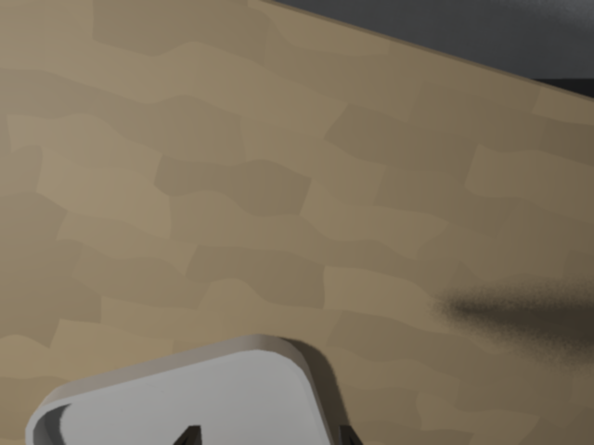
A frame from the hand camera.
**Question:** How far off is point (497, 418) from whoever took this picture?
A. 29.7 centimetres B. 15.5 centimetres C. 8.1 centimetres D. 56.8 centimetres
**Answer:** A

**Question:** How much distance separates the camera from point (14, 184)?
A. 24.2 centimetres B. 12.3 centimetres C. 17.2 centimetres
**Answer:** A

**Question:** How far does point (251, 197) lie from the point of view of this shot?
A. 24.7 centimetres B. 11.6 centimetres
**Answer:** A

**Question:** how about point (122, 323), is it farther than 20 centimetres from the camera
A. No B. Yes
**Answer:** B

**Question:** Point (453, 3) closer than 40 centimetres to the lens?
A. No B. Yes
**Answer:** A

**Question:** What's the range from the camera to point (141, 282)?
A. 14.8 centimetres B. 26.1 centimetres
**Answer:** B

